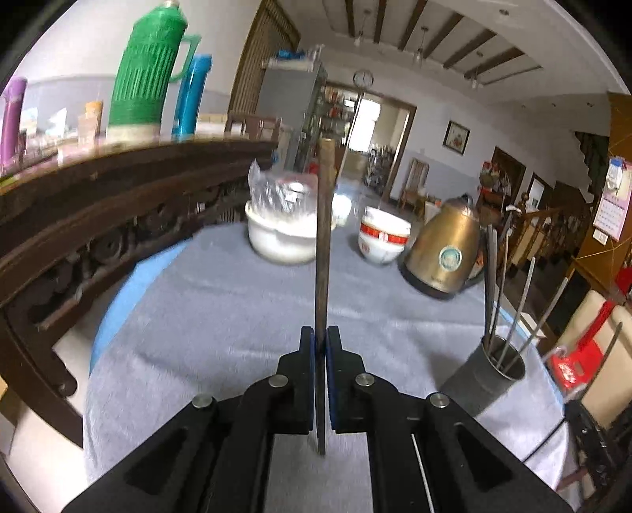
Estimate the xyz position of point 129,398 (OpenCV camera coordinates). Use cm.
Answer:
(-18.9, 13.0, 16.6)

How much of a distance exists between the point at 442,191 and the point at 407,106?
176.6cm

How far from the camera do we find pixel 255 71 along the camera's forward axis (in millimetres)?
1952

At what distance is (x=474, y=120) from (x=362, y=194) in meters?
2.843

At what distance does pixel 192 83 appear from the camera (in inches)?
15.47

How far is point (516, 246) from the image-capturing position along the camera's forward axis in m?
2.302

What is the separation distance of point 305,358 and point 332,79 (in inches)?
191.48

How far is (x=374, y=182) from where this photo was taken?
4.606 meters

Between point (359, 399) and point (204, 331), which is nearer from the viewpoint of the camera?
point (359, 399)

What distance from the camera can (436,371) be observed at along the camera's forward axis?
1.001ft

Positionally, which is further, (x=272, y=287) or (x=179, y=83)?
(x=179, y=83)

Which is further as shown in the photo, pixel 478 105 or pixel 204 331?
pixel 478 105

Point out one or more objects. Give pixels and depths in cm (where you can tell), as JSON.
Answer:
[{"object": "dark carved sideboard", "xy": [98, 205]}, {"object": "gold kettle", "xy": [449, 253], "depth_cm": 44.3}, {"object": "grey metal utensil cup", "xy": [487, 368], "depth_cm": 20.2}, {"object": "green thermos", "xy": [147, 71]}, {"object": "brown chopstick", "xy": [324, 236]}, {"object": "plastic bag", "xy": [282, 193], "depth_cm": 38.9}]

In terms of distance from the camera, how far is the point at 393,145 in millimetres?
4091

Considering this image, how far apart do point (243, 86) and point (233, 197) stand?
2.199m

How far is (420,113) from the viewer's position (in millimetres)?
3461

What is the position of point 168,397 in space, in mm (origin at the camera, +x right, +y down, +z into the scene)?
(-149, 128, 188)

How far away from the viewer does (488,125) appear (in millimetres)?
3189
